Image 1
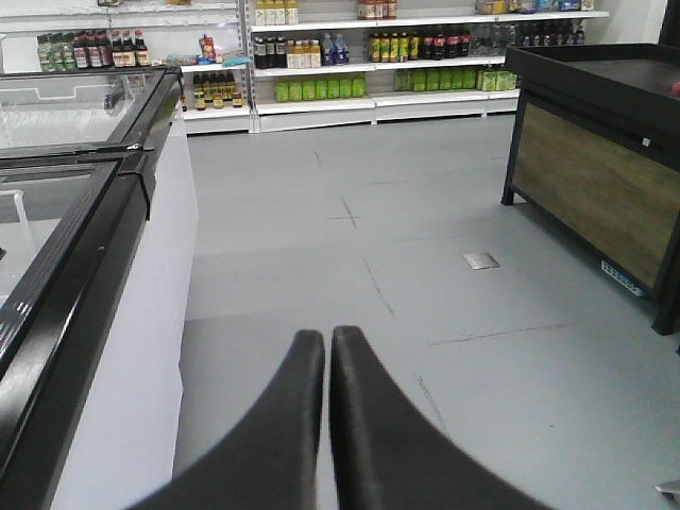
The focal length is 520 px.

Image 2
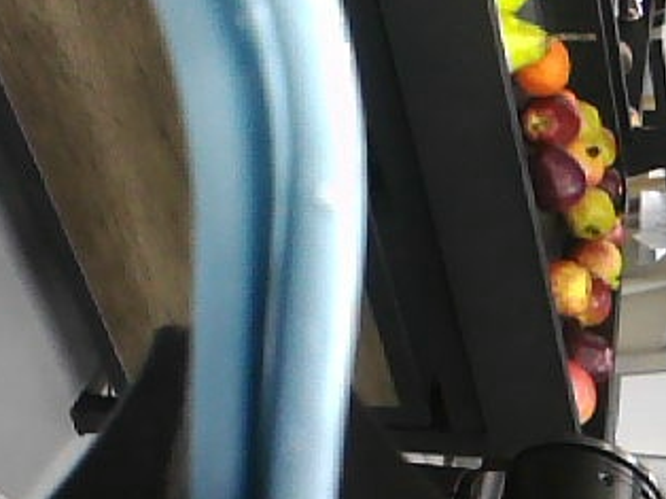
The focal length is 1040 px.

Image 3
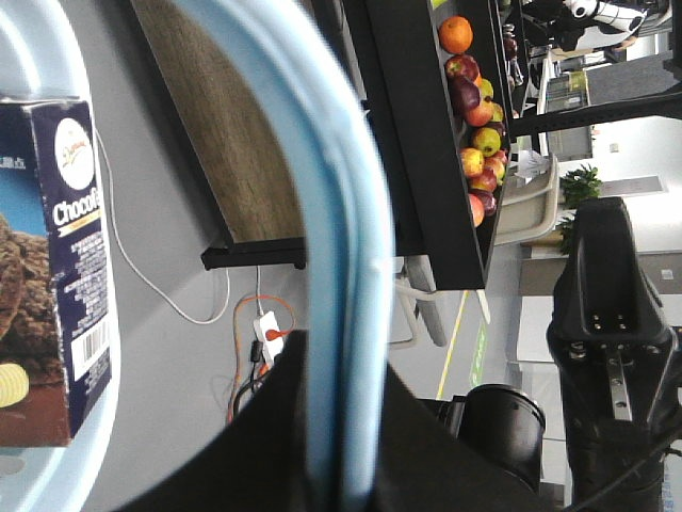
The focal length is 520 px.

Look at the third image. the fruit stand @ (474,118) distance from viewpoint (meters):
1.28
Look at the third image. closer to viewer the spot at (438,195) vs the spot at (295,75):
spot at (295,75)
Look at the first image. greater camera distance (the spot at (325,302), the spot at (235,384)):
spot at (325,302)
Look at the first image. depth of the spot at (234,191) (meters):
2.89
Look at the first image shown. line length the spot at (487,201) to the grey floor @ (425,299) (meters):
0.98
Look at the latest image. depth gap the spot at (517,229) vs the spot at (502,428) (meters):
1.22
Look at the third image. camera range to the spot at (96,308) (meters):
0.20
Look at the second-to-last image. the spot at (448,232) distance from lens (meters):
1.20
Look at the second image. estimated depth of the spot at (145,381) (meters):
0.10
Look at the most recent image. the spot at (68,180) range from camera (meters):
0.18
